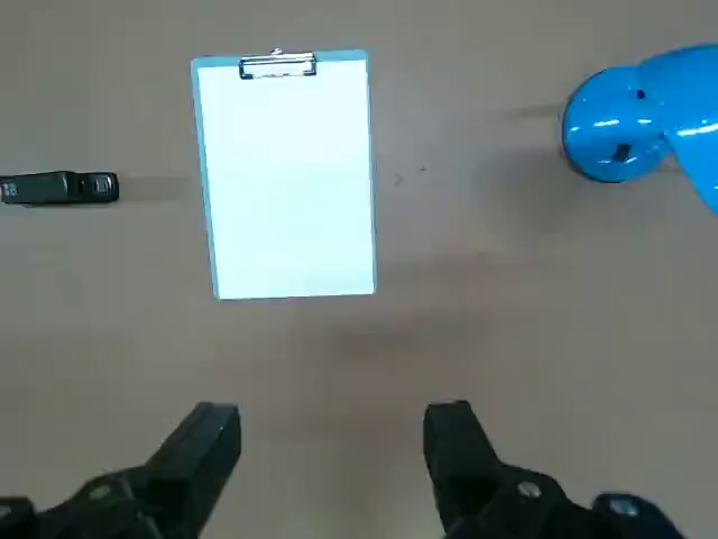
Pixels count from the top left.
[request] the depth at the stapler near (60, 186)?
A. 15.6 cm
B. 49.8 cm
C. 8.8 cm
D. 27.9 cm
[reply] B. 49.8 cm
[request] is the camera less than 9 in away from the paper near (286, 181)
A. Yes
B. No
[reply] B. No
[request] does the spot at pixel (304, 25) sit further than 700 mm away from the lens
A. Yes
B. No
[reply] B. No
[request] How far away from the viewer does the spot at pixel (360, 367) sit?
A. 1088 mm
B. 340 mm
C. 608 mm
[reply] C. 608 mm
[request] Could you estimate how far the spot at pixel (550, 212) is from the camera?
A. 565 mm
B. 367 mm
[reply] A. 565 mm
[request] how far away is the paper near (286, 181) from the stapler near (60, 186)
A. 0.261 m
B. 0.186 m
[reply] A. 0.261 m
